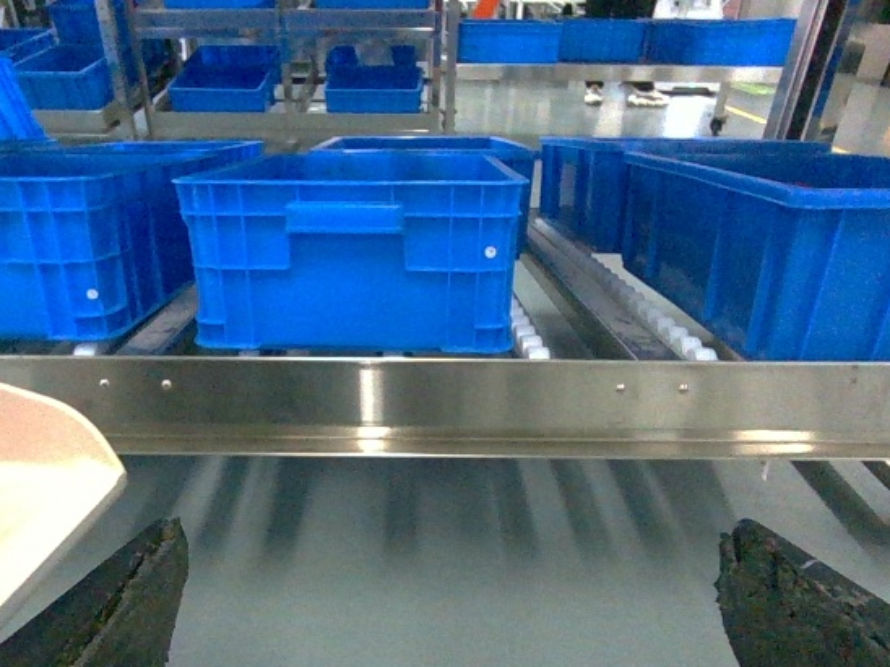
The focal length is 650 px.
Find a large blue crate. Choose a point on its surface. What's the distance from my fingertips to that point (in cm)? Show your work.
Where the fingertips would meet: at (446, 543), depth ≈ 10.1 cm
Large blue crate: at (367, 252), depth ≈ 59.2 cm
Ahead = object depth − fingertip depth = 59.2 − 10.1 = 49.1 cm
Right of the fingertips ≈ -2.8 cm
Down from the fingertips ≈ -15.5 cm
Total distance = √(ahead² + right² + down²) = √(49.1² + (-2.8)² + (-15.5)²) = 51.6 cm
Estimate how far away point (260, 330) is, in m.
0.63
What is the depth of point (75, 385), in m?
0.58
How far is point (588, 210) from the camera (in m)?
1.08
